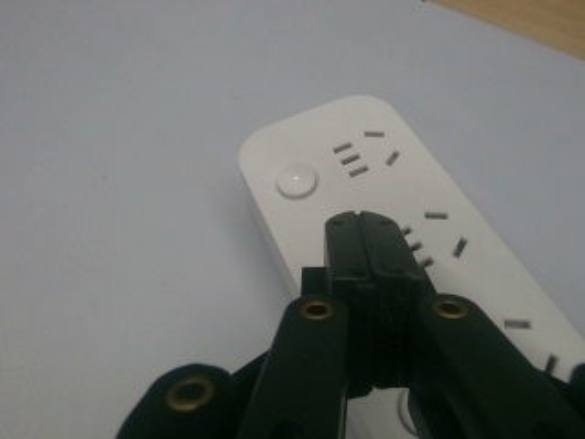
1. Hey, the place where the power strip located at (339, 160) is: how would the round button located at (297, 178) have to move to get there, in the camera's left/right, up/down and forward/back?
right by 1.6 cm; up by 0.8 cm; forward by 0.5 cm
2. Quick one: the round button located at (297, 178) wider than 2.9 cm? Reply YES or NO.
NO
